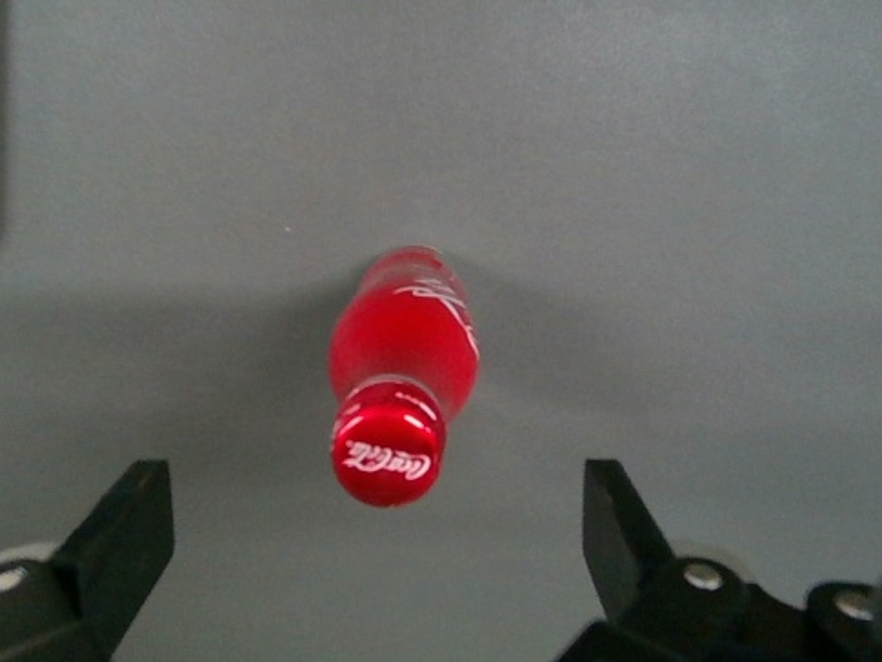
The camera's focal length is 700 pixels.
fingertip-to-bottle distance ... 2.2 inches
